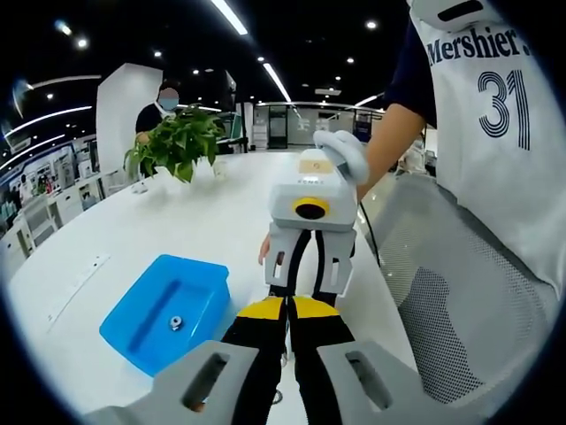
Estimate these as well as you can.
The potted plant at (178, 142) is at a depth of 0.483 m.
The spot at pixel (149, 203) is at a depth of 0.573 m.
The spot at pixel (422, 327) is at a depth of 0.174 m.
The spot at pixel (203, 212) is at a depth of 0.496 m.
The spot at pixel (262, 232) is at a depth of 0.403 m.
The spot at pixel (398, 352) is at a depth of 0.142 m.
